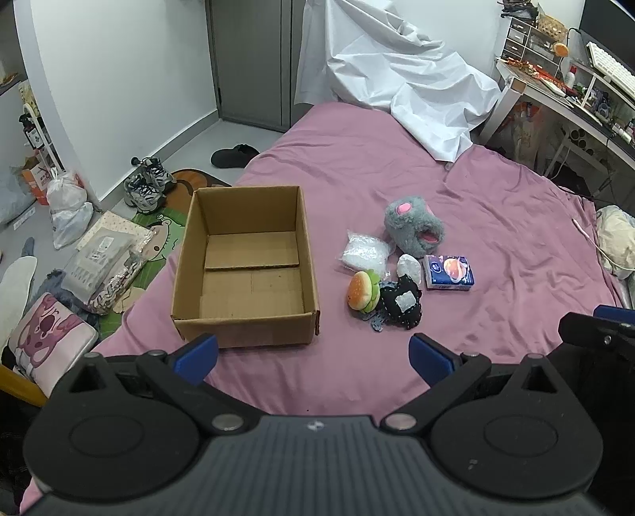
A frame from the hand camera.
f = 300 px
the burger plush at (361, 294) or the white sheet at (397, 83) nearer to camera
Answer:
the burger plush
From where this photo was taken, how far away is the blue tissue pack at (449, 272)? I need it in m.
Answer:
about 0.385 metres
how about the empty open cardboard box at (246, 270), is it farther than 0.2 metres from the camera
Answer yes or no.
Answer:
yes
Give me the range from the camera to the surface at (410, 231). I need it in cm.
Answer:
about 39.2 centimetres
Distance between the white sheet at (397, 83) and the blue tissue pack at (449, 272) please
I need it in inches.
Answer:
about 24.9 inches
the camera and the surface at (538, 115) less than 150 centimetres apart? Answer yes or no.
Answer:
yes
